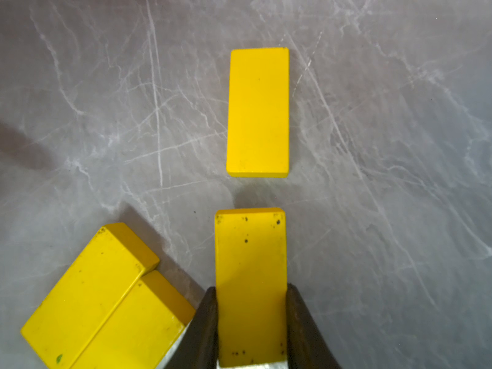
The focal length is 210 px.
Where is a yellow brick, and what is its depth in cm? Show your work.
Pixel: (250, 255)
Endpoints: (215, 288), (287, 286)
Size in pixels = √((287 − 215)² + (288 − 286)²) = 72 px
Actual size ≈ 3.1 cm
Distance = focal length × actual size ÷ size in pixels = 210 × 3.1 ÷ 72 = 9.0 cm
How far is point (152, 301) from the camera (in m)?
0.10
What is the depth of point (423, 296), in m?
0.10
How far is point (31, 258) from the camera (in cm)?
11.9
